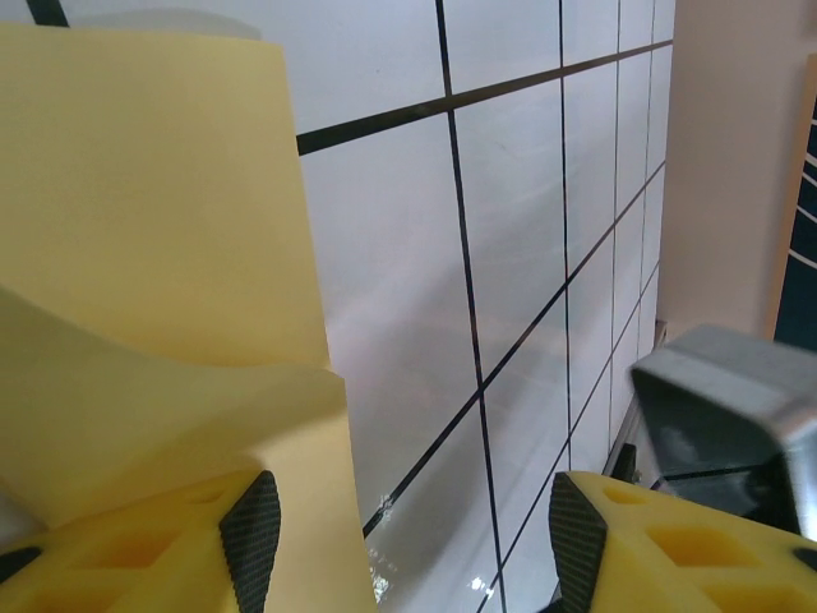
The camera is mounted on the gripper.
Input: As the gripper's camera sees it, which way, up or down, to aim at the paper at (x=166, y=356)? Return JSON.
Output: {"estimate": "up"}
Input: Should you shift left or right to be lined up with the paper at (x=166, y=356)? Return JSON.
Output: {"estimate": "left"}
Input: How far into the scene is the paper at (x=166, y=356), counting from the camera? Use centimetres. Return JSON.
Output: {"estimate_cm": 8.1}
